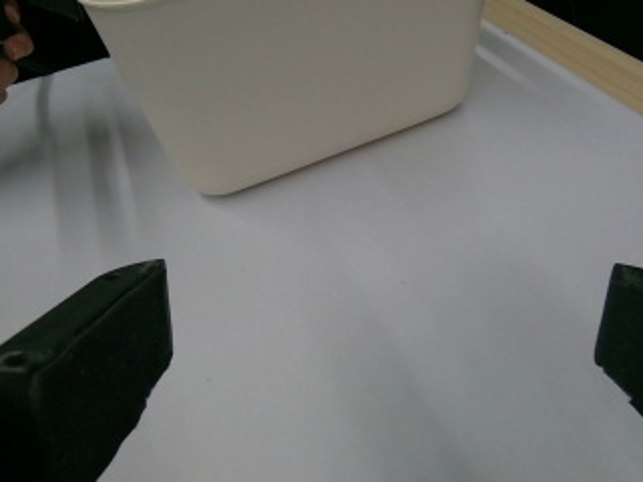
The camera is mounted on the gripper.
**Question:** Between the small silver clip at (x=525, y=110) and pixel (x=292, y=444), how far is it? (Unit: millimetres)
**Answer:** not found

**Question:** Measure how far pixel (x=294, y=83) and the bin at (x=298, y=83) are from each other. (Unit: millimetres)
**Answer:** 3 mm

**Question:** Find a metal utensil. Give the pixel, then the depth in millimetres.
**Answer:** metal utensil not visible

